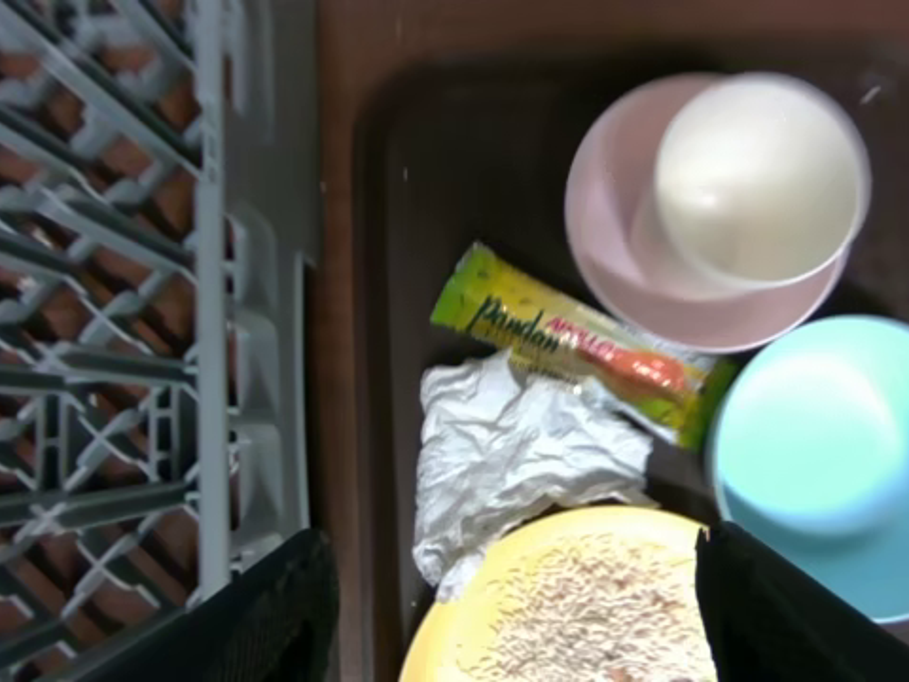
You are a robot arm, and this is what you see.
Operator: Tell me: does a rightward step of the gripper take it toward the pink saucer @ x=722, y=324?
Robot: yes
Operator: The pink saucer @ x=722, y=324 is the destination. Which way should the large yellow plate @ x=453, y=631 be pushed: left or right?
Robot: right
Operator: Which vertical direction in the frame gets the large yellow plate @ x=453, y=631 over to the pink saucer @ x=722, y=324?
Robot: up
